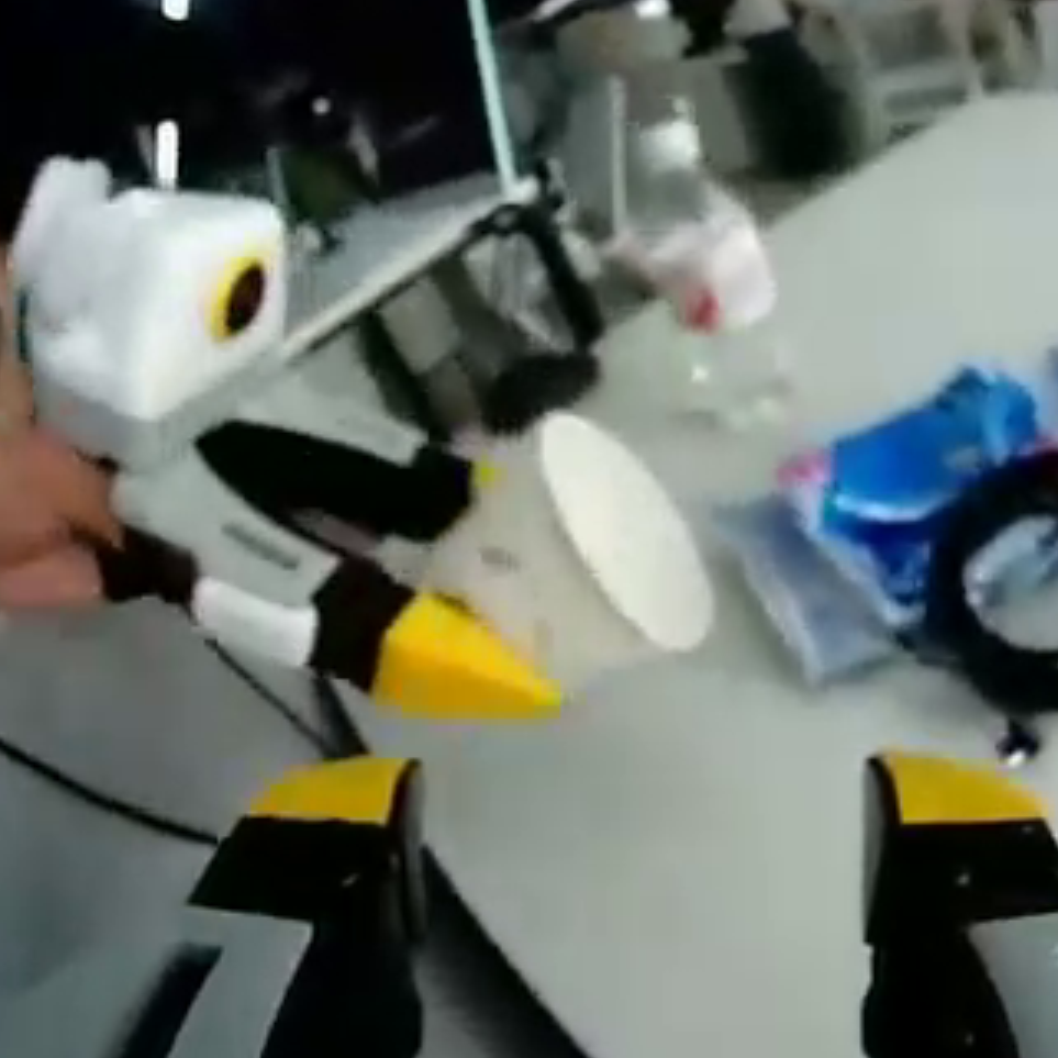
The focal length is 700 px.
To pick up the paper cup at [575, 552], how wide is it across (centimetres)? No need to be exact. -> 7 centimetres.
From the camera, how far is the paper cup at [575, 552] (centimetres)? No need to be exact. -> 16 centimetres.
